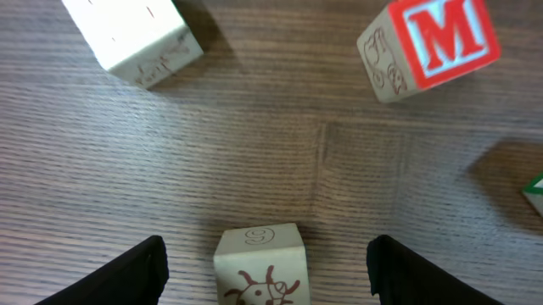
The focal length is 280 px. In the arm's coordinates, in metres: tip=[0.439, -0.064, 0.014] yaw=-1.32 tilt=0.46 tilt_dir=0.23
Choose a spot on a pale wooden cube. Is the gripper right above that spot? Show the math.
Pale wooden cube: at (259, 258)
Where the gripper would land: (269, 250)
Offset right in the image ≈ -0.003 m
Offset up in the image ≈ -0.001 m
Image right, in the arm's axes = (cos(yaw), sin(yaw)) = (cos(-1.32), sin(-1.32)) = (0.248, -0.969)
Image up, in the arm's axes = (-sin(yaw), cos(yaw)) = (0.969, 0.248)
Move = offset right × image right + offset up × image up = -0.003 × (0.248, -0.969) + (-0.001) × (0.969, 0.248) = (-0.002, 0.003) m
Goal = tip + move = (0.439, -0.064) + (-0.002, 0.003) = (0.437, -0.061) m
Distance to move = √((-0.002)² + 0.003²) = 0.004 m
Lined up (within 0.02 m)? 0.004 < 0.02, so yes
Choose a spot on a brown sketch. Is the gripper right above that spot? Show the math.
Brown sketch: at (379, 58)
Where the gripper would land: (269, 250)
Offset right in the image ≈ 0.042 m
Offset up in the image ≈ 0.070 m
Image right, in the arm's axes = (cos(yaw), sin(yaw)) = (cos(-1.32), sin(-1.32)) = (0.248, -0.969)
Image up, in the arm's axes = (-sin(yaw), cos(yaw)) = (0.969, 0.248)
Move = offset right × image right + offset up × image up = 0.042 × (0.248, -0.969) + 0.070 × (0.969, 0.248) = (0.078, -0.023) m
Goal = tip + move = (0.439, -0.064) + (0.078, -0.023) = (0.517, -0.087) m
Distance to move = √(0.078² + (-0.023)²) = 0.081 m
Lined up (within 0.02 m)? 0.081 ≥ 0.02, so no
